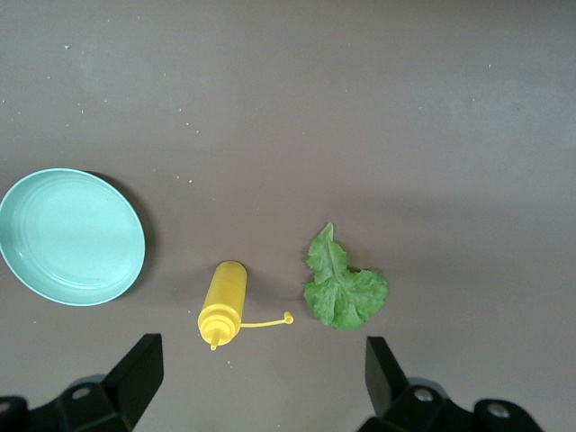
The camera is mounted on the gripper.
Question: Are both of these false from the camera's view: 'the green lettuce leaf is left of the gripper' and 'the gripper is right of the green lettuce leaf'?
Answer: yes

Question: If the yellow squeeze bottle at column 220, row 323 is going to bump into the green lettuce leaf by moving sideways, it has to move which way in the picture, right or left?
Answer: right

